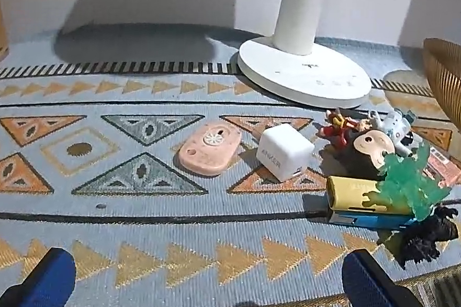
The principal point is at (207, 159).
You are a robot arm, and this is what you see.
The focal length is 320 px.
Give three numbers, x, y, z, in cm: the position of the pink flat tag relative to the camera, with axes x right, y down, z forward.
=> [0.3, -0.4, 21.8]
